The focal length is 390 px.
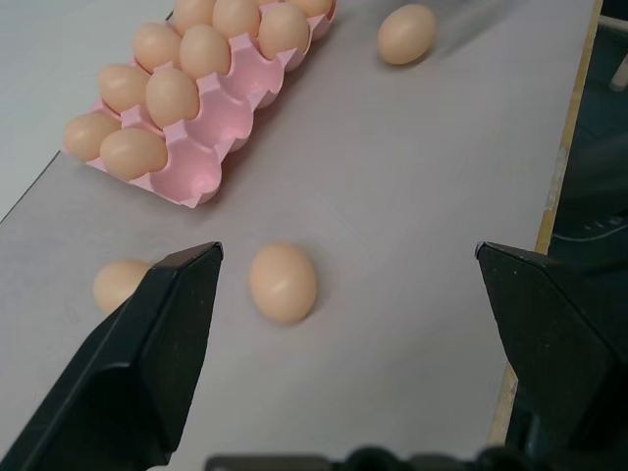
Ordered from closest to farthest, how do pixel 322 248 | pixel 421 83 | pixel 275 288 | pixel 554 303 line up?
pixel 554 303 < pixel 275 288 < pixel 322 248 < pixel 421 83

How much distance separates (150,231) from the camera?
273 mm

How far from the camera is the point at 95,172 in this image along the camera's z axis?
310 mm

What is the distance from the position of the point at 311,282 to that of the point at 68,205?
0.215 m

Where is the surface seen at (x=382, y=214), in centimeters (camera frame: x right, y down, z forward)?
(4.3, -1.5, 24.4)

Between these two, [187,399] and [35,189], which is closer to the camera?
[187,399]

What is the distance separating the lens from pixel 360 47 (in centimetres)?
31.5

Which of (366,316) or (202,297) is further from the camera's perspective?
(366,316)

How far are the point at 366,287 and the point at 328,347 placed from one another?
41 mm

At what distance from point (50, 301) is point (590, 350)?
0.998 ft

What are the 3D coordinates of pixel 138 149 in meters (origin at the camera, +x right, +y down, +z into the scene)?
(-0.119, -0.060, 0.261)

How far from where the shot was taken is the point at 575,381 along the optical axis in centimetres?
6.4

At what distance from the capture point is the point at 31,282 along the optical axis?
273 millimetres

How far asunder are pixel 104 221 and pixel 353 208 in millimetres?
185

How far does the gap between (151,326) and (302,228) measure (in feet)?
0.625

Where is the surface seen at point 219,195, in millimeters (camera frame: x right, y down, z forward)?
(-68, -30, 277)

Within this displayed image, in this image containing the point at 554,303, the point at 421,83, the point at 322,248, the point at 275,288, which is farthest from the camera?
the point at 421,83

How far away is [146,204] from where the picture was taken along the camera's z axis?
0.285m

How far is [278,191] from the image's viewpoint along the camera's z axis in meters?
0.268

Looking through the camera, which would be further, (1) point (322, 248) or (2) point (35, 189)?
(2) point (35, 189)

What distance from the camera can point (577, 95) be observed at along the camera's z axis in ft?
0.851

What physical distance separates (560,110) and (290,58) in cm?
19.1

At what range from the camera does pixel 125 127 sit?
281 millimetres
